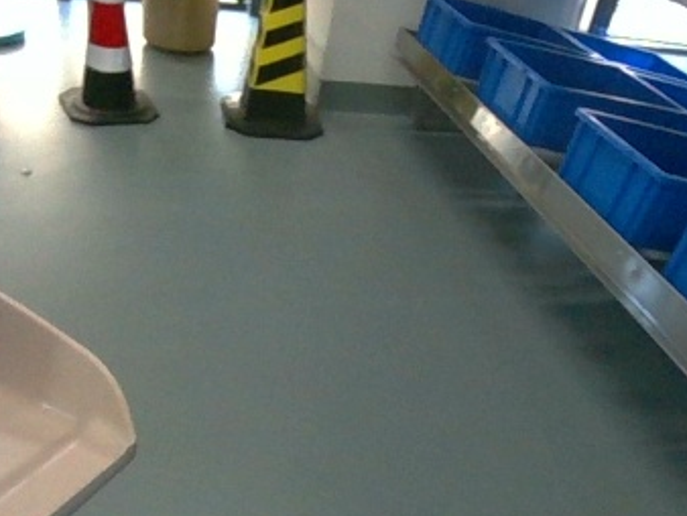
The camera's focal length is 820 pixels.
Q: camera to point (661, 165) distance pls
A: From where the picture was taken, point (661, 165) is about 81.4 inches away.
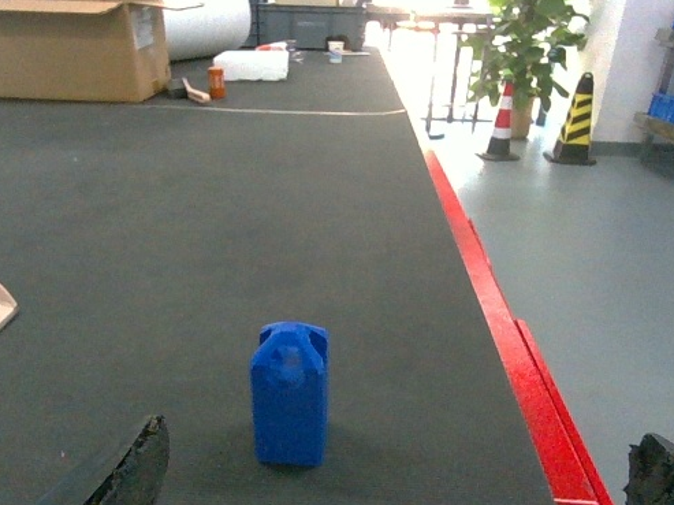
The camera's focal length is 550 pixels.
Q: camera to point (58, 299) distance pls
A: From where the picture was taken, point (58, 299) is about 22.1 inches away.
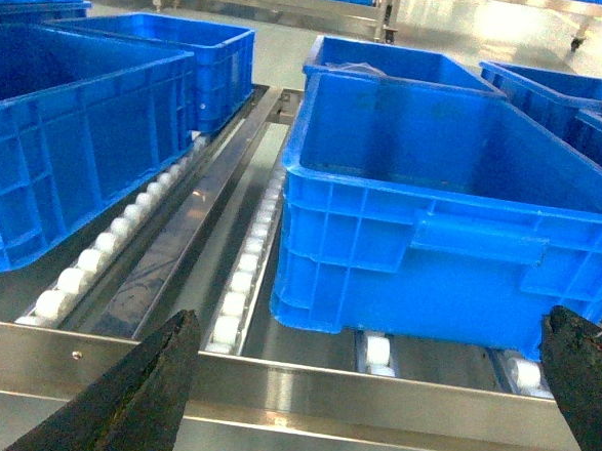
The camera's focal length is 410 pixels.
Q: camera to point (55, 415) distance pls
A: From where the picture was taken, point (55, 415) is about 2.8 inches away.
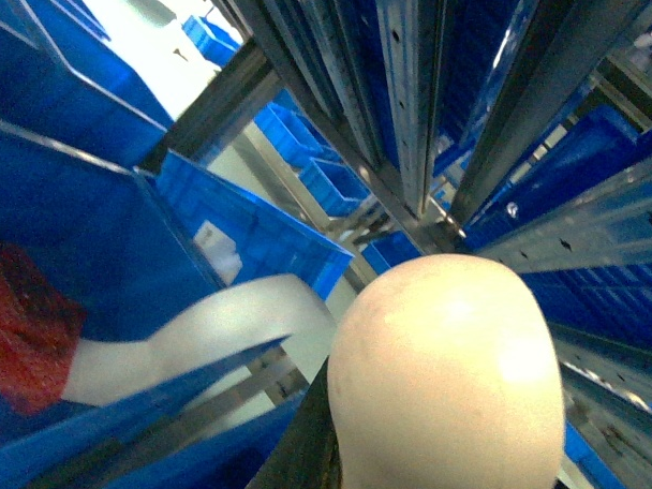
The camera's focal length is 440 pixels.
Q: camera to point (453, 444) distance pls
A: From where the picture was taken, point (453, 444) is about 2.6 inches away.
